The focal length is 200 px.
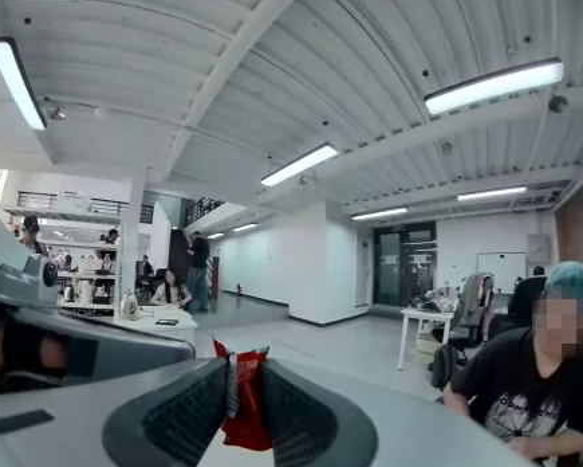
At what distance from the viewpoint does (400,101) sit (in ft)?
6.228

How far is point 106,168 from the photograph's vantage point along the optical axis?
7.973 ft

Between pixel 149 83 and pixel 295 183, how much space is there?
264.4 cm

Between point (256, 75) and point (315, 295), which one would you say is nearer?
point (256, 75)

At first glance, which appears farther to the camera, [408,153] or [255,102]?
[408,153]

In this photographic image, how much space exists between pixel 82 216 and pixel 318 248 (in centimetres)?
451.8

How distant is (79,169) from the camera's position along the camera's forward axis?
2.124 metres

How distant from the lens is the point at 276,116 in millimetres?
2190

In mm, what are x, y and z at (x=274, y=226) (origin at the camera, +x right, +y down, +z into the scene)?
(-491, -218, 5806)

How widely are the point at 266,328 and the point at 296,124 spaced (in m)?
3.658

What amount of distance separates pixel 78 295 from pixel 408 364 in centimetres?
469.0

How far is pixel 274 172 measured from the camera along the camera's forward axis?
2701 millimetres

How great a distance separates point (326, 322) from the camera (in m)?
4.319

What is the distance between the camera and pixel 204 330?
3.222 meters

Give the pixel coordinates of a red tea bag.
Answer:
[247, 416]

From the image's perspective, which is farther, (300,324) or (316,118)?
(300,324)

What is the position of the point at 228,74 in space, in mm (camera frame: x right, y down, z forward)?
(-441, -1299, 1383)

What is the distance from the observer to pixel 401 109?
6.579 feet
